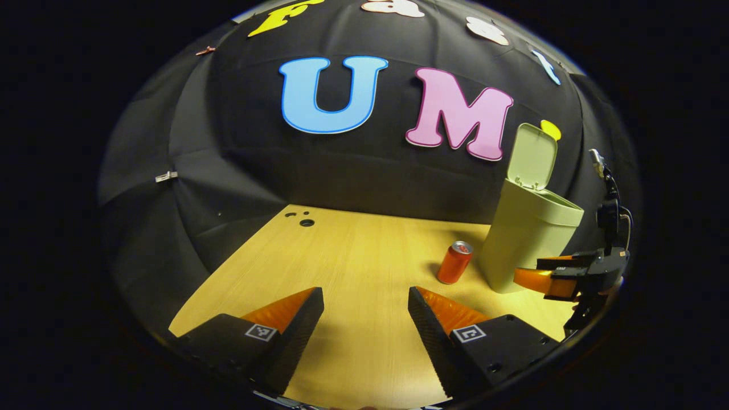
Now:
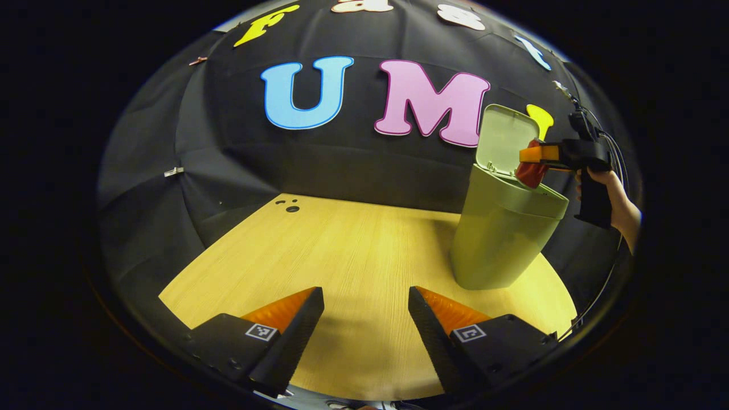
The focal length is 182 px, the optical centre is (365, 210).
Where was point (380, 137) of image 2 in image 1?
[410, 148]
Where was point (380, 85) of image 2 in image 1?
[413, 92]
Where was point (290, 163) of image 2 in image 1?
[305, 171]
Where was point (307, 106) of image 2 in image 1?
[333, 108]
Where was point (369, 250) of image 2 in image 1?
[407, 267]
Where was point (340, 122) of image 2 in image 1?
[368, 129]
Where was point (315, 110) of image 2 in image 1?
[342, 113]
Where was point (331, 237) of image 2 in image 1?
[362, 254]
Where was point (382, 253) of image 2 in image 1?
[420, 269]
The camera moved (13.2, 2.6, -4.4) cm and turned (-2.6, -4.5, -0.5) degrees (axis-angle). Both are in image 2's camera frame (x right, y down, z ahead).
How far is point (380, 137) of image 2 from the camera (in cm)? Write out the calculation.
In image 1: (410, 148)
Lens distortion: too large to triangulate
Depth ≈ 55.1 cm
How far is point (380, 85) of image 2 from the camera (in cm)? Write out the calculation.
In image 1: (413, 92)
Lens distortion: too large to triangulate
Depth ≈ 44.1 cm
